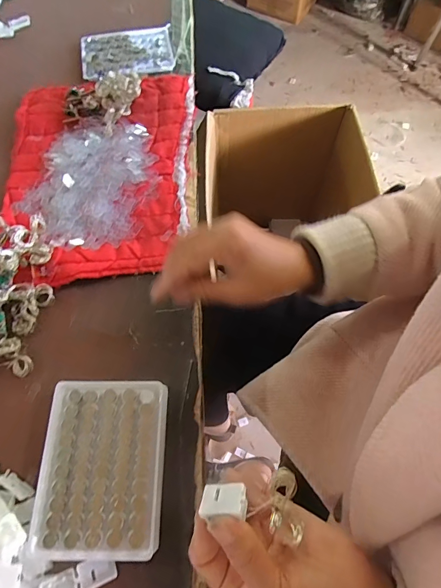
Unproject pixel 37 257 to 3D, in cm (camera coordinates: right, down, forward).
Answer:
(-19.0, -3.8, 38.1)

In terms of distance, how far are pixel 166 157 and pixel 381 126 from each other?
51.59 inches

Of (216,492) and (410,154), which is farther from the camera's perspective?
(410,154)

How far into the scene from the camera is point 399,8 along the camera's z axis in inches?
67.79

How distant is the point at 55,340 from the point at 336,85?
162.3 cm

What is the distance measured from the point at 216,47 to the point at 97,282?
734 millimetres

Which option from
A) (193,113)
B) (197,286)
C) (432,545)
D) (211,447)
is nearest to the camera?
(432,545)

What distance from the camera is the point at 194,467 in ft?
1.051

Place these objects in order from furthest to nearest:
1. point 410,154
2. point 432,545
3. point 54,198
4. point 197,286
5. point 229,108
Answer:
point 410,154 → point 229,108 → point 54,198 → point 197,286 → point 432,545

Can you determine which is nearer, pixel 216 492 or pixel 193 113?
pixel 216 492

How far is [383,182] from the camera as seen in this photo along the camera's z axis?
1.325 m

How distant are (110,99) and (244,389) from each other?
0.406 metres

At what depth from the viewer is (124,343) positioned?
1.202ft

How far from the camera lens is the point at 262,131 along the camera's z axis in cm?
87.6

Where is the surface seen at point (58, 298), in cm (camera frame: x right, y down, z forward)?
(-16.8, 0.5, 38.2)

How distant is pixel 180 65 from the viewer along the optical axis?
0.536m

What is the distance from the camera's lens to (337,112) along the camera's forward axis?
2.691 feet

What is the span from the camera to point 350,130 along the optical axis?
0.887 meters

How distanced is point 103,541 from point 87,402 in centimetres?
10.5

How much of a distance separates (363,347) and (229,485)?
0.775ft

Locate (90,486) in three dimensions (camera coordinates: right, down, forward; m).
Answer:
(-0.104, 0.154, 0.294)

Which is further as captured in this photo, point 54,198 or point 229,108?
point 229,108

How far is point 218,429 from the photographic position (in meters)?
0.805
